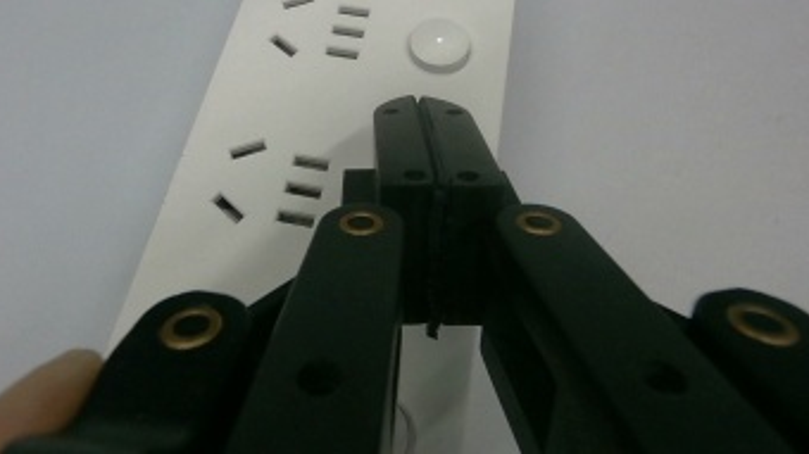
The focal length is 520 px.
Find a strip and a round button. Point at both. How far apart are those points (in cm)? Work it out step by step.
Strip: pixel (270, 98), depth ≈ 11.7 cm
Round button: pixel (441, 46), depth ≈ 12.0 cm
Difference in the image plane ≈ 4.1 cm
Depth difference = 12.0 - 11.7 = 0.3 cm
Distance = sqrt(difference in the image plane^2 + depth difference^2) = sqrt(4.1^2 + 0.3^2) = 4.1 cm
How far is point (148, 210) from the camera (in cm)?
13.9
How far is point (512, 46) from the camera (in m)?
0.161
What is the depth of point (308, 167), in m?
0.110
